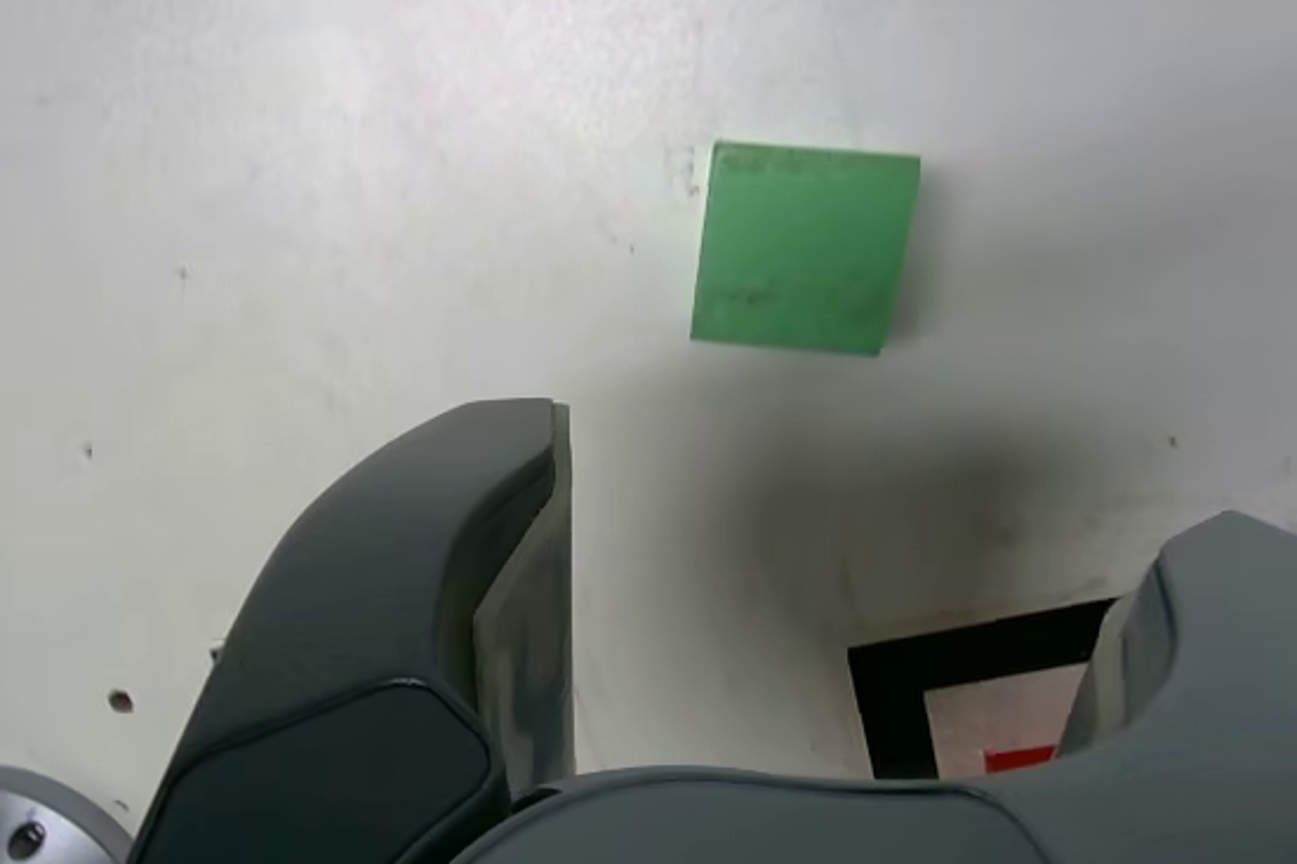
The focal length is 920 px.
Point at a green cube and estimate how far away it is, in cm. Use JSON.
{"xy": [808, 224], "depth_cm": 18.7}
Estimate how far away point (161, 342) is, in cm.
26.1
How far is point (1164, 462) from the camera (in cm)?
23.1
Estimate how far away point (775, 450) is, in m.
0.24
